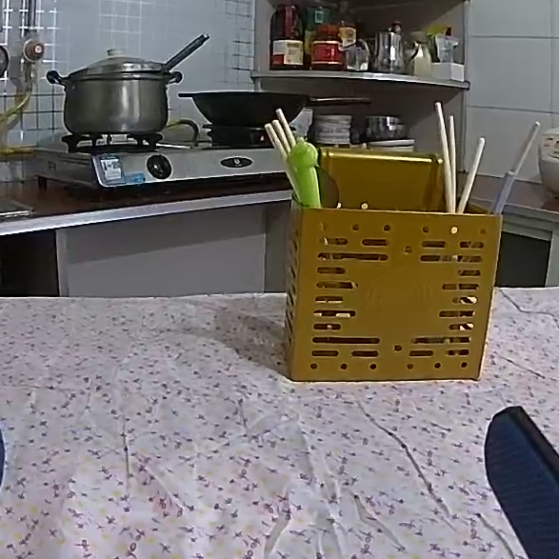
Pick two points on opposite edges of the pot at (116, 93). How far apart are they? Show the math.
True span ≈ 17.6 cm
Edges: (128, 57), (141, 134)
Span in the image = √((141 - 128)² + (134 - 57)²) = 78 px
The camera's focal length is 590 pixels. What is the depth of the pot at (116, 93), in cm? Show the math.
Distance from the camera = focal length × true span / span in the image = 590 × 17.6 / 78 = 133.1 cm
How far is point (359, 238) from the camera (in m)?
0.406
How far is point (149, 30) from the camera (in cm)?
169.3
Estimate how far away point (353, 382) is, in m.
0.429
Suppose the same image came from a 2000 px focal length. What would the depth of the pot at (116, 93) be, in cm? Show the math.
Distance from the camera = focal length × true span / span in the image = 2000 × 17.6 / 78 = 451.3 cm
